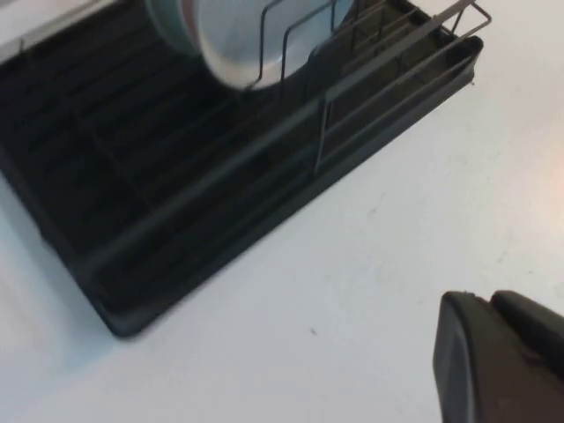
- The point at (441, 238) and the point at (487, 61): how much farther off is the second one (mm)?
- roughly 85 mm
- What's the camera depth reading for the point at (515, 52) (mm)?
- roughly 527 mm
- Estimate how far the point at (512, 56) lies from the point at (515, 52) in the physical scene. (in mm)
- roughly 7 mm
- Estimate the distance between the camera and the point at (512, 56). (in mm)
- roughly 524 mm
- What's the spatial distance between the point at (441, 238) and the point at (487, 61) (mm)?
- roughly 201 mm
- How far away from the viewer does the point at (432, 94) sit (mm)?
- roughly 494 mm
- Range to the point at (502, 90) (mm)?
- roughly 505 mm
